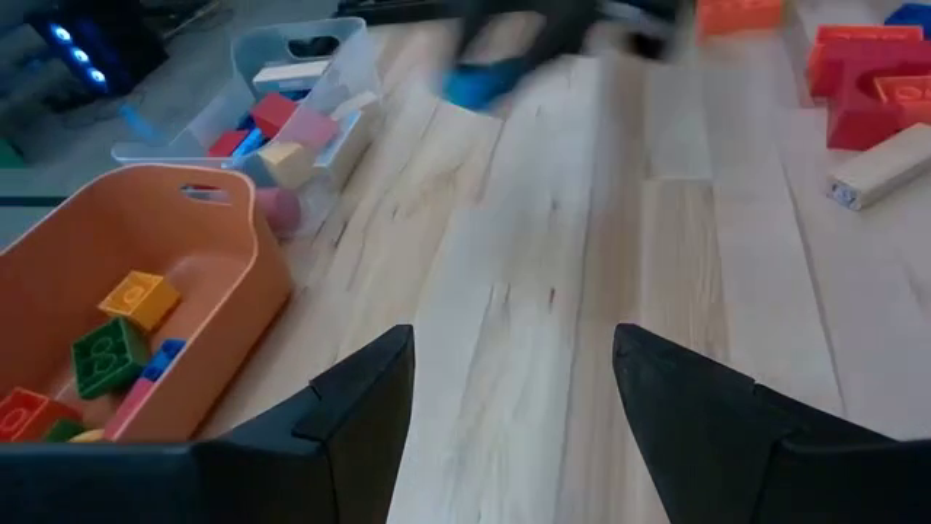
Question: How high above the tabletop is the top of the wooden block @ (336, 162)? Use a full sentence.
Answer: Measured up from the tabletop, the highest point of the wooden block @ (336, 162) is at 1.2 inches.

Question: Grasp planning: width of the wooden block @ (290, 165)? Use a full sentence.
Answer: Side to side, the width of the wooden block @ (290, 165) is about 1.3 inches.

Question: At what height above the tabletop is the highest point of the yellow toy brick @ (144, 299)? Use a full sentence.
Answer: The top of the yellow toy brick @ (144, 299) is 1.1 inches above the tabletop.

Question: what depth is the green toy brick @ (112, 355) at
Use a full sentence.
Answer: The green toy brick @ (112, 355) has a depth from the camera of 11.0 inches.

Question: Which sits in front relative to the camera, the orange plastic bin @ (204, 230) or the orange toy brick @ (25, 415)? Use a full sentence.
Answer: The nearer to the camera, of the orange plastic bin @ (204, 230) and the orange toy brick @ (25, 415), is the orange toy brick.

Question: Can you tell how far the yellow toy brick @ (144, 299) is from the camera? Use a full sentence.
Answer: In camera coordinates, the yellow toy brick @ (144, 299) has a depth of 12.0 inches.

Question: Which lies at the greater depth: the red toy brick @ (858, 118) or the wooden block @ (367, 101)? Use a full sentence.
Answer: Of the red toy brick @ (858, 118) and the wooden block @ (367, 101), the camera is farther from the wooden block.

